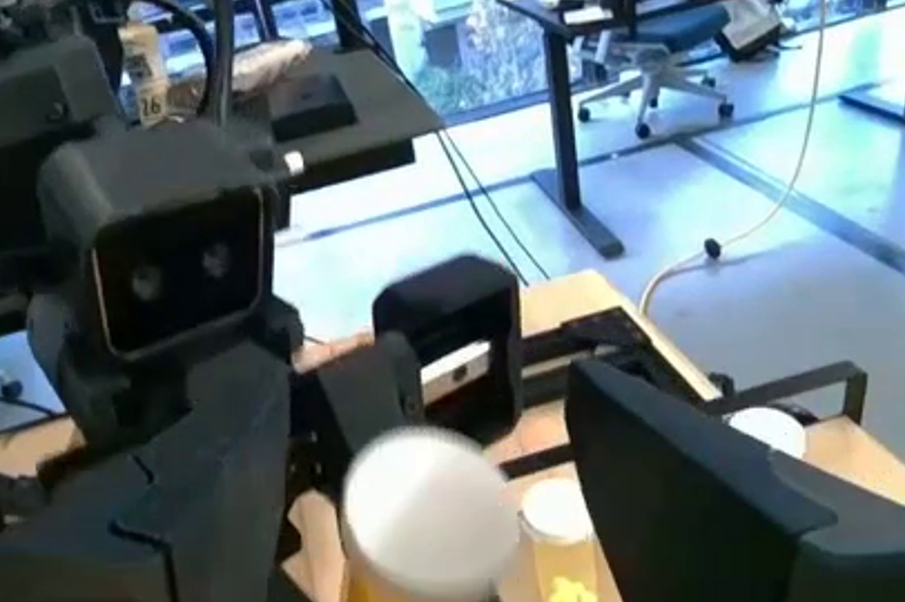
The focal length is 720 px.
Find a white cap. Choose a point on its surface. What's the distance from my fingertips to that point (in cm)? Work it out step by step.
Where the fingertips would meet: pixel (440, 388), depth ≈ 10.9 cm
White cap: pixel (429, 511), depth ≈ 10.2 cm
Ahead = object depth - fingertip depth = 10.2 - 10.9 = -0.7 cm
Right of the fingertips ≈ -0.2 cm
Down from the fingertips ≈ 1.6 cm
Total distance = √(ahead² + right² + down²) = √((-0.7)² + (-0.2)² + 1.6²) = 1.8 cm
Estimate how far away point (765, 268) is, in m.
2.141
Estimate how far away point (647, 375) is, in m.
0.613
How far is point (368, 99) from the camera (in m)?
1.035
